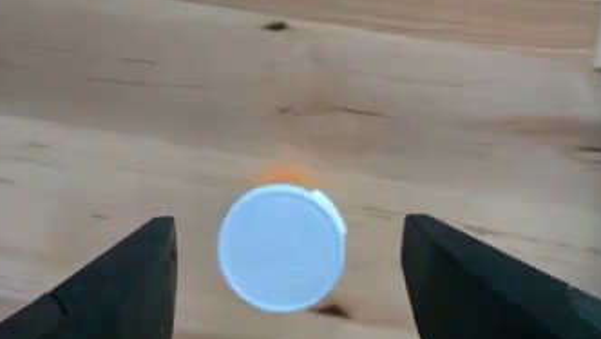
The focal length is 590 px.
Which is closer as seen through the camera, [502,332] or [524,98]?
[502,332]

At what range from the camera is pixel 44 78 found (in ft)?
0.604

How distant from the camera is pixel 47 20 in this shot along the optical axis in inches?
7.20

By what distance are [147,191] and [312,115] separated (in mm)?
59

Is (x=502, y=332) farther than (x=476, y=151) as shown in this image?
No

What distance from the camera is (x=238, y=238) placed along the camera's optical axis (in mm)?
126

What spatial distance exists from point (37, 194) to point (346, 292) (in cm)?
10.6

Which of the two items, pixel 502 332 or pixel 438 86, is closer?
pixel 502 332

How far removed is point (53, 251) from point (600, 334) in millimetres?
167

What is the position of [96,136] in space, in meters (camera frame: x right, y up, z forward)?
(-0.067, 0.011, 0.187)

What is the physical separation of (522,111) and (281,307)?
109mm

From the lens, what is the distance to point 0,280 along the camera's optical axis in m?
0.189

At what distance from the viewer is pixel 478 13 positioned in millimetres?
189

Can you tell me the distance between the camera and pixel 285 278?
0.126m

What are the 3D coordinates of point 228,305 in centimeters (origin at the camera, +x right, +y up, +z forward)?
(-2.4, -4.4, 19.3)

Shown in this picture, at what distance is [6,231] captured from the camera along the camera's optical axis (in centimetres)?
18.7

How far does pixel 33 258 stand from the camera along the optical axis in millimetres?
189

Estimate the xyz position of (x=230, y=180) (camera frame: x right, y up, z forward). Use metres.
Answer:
(-0.023, -0.003, 0.190)

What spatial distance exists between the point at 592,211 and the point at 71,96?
0.171m

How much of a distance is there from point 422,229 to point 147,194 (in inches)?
4.41

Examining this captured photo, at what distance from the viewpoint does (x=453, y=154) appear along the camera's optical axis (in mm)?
192
